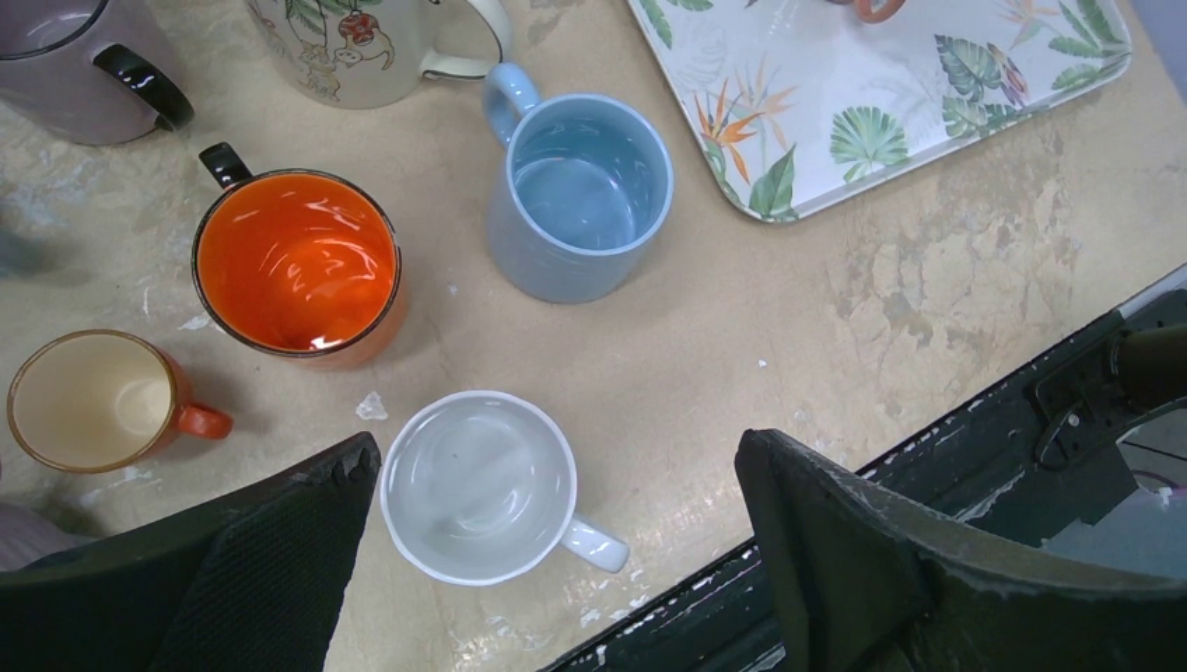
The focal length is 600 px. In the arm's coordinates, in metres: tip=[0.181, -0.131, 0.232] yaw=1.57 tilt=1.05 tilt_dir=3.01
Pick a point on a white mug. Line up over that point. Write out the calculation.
White mug: pixel (476, 483)
Spot straight below the gripper: (502, 455)
Error right in the image: about -0.014 m
Error up in the image: about -0.016 m
Image right, in the arm's axes = (cos(yaw), sin(yaw)) = (cos(1.57), sin(1.57)) = (0.001, 1.000)
Image up, in the arm's axes = (-sin(yaw), cos(yaw)) = (-1.000, 0.001)
Move = error right * image right + error up * image up = -0.014 * (0.001, 1.000) + (-0.016) * (-1.000, 0.001) = (0.016, -0.014) m
Goal = tip + move = (0.181, -0.131) + (0.016, -0.014) = (0.197, -0.145) m
Length of the move = sqrt(0.016^2 + (-0.014)^2) = 0.021 m
Lined up before moving (within 0.02 m)? 0.021 >= 0.02, so no
